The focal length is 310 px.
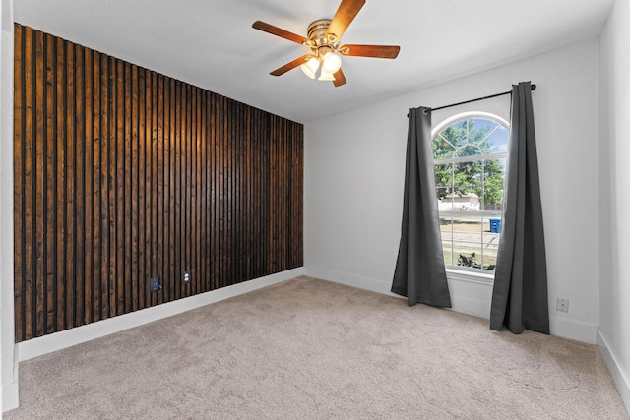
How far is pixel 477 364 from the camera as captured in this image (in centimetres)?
225

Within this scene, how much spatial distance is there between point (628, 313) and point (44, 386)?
3657 millimetres

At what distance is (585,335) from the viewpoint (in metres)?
2.53

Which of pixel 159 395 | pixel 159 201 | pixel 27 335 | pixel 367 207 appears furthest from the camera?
pixel 367 207

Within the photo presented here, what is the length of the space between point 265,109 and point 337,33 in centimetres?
215

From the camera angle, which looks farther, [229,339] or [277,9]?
[229,339]

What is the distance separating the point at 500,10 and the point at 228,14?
6.26 feet

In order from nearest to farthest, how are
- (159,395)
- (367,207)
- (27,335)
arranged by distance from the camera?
(159,395)
(27,335)
(367,207)

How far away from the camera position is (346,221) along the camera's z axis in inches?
167

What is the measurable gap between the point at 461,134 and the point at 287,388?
297 cm

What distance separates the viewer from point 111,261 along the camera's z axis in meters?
2.76

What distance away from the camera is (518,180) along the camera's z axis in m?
2.71

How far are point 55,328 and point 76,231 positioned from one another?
75cm

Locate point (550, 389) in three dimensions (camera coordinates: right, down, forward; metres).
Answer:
(1.50, 1.14, 1.99)

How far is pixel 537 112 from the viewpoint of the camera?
2742 millimetres

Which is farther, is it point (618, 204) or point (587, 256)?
point (587, 256)

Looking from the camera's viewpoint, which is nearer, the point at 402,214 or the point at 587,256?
the point at 587,256

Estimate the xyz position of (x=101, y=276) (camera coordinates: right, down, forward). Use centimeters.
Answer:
(-184, 58, 270)

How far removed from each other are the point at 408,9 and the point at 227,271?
309 centimetres

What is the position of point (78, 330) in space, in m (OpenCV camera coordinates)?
(-1.92, 0.98, 2.54)

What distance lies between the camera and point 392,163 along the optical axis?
373 centimetres

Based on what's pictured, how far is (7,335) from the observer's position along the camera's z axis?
182cm

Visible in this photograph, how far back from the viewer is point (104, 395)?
1.93 m
